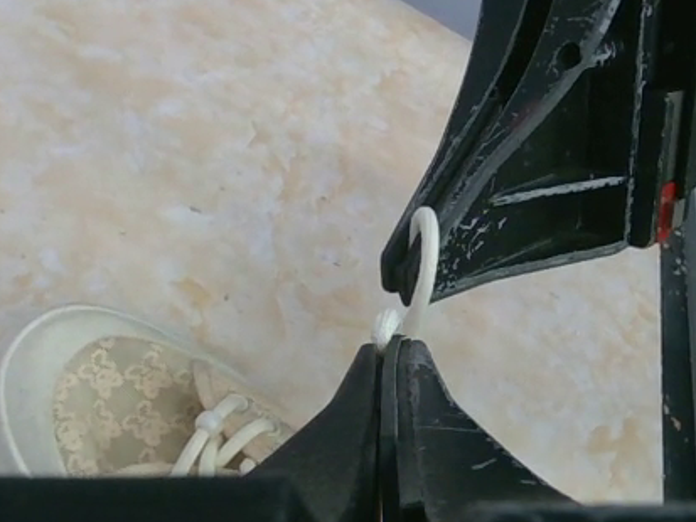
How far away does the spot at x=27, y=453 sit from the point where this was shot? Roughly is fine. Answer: 24 centimetres
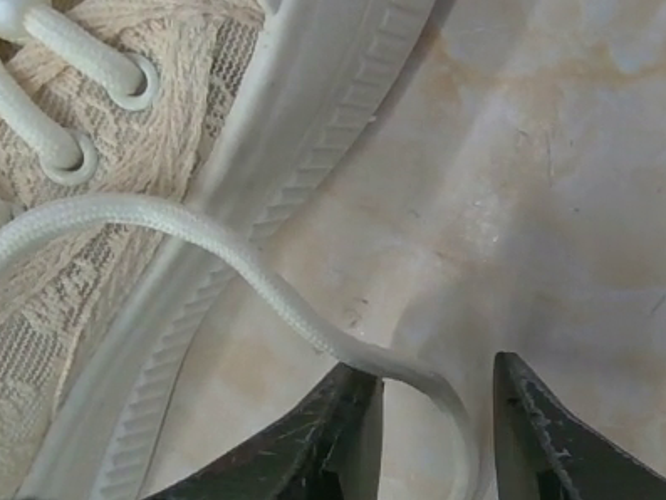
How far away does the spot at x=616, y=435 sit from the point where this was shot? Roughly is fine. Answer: 14 centimetres
